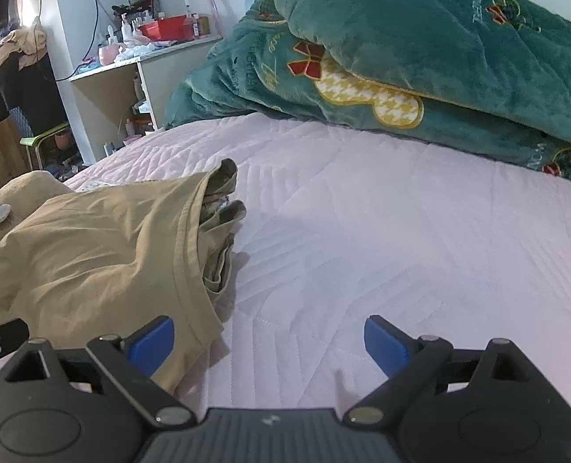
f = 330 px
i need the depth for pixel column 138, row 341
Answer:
100 mm
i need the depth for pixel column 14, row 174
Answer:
2180 mm
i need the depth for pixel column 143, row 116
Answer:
1596 mm
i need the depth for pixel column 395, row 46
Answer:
464 mm
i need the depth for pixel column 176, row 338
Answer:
199 mm
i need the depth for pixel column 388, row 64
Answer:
484 mm
